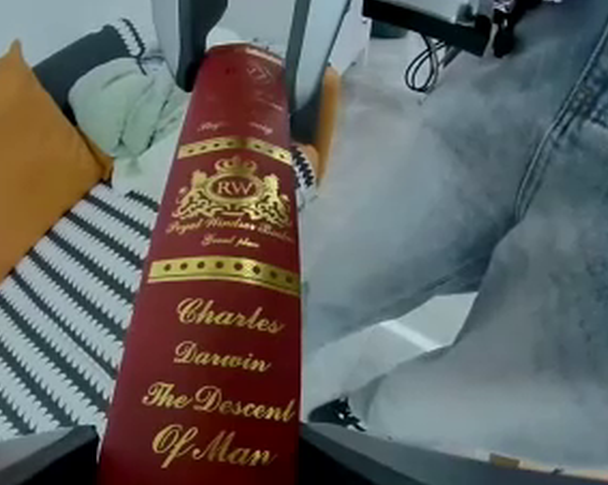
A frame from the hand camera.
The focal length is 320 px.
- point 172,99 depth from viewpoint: 68.4 cm
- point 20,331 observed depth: 46.4 cm
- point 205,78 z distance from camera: 13.5 cm
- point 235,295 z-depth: 9.1 cm
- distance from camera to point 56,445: 5.1 cm
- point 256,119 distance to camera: 12.4 cm
